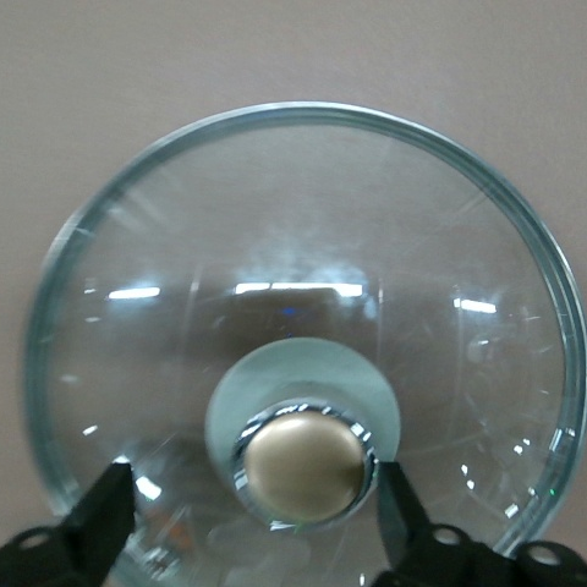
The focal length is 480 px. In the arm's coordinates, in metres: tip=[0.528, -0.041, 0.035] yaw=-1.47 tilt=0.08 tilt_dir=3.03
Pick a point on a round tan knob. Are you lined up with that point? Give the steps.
Round tan knob: pixel (305, 457)
Where the gripper would land: (256, 478)
Gap right in the picture ~ 0.017 m
Gap up in the picture ~ 0.019 m
Picture right, in the arm's axes = (cos(yaw), sin(yaw)) = (cos(-1.47), sin(-1.47)) = (0.101, -0.995)
Picture up, in the arm's axes = (-sin(yaw), cos(yaw)) = (0.995, 0.101)
Move = gap right * picture right + gap up * picture up = 0.017 * (0.101, -0.995) + 0.019 * (0.995, 0.101) = (0.021, -0.015) m
Goal = tip + move = (0.528, -0.041) + (0.021, -0.015) = (0.549, -0.056) m
Distance to move = sqrt(0.021**2 + (-0.015)**2) = 0.026 m
Lined up (within 0.02 m)? 0.026 >= 0.02, so no
